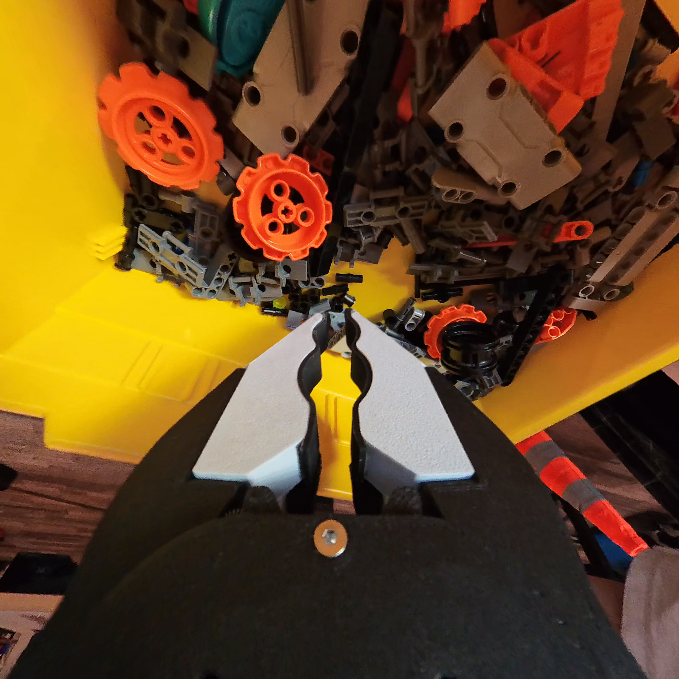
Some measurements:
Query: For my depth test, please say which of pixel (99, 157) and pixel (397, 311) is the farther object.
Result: pixel (397, 311)
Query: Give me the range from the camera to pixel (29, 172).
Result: 8.7 centimeters
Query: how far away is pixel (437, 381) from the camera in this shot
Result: 9.0 centimeters
